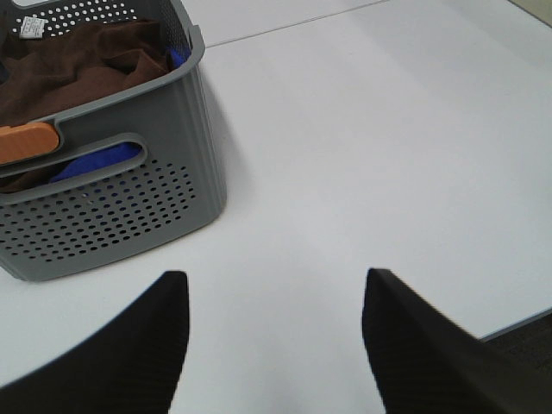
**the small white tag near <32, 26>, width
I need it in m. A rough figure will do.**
0.03 m

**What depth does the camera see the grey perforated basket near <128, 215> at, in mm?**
388 mm

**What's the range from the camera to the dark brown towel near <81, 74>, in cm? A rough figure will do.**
49 cm

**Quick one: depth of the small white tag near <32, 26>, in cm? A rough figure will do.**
55 cm

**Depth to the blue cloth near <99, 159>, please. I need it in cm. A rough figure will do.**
34 cm

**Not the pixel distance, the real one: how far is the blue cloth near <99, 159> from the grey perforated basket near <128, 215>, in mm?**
67 mm

